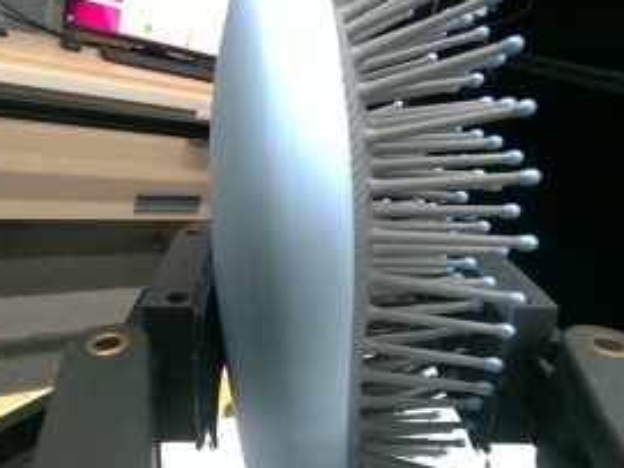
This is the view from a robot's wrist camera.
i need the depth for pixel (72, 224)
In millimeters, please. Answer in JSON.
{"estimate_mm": 1954}

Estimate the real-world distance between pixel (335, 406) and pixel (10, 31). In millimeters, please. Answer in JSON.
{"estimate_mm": 1664}

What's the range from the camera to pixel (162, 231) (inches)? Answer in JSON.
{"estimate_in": 80.1}

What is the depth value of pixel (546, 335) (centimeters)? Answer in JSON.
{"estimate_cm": 8.2}

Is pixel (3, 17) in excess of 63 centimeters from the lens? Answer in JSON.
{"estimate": true}

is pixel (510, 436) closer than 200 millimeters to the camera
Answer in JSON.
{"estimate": true}

